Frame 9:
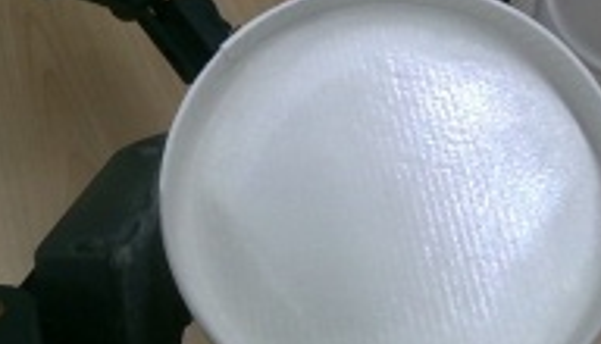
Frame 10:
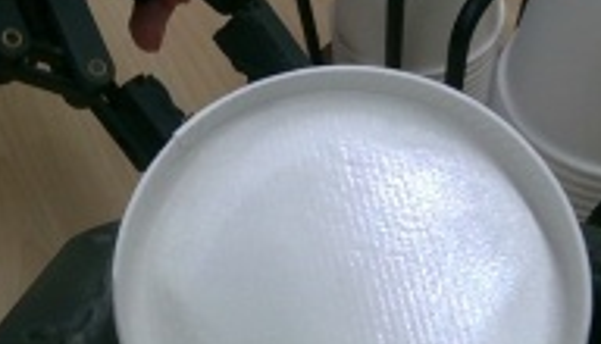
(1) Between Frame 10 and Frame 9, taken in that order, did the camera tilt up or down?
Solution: down
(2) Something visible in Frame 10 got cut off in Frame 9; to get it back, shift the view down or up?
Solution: up
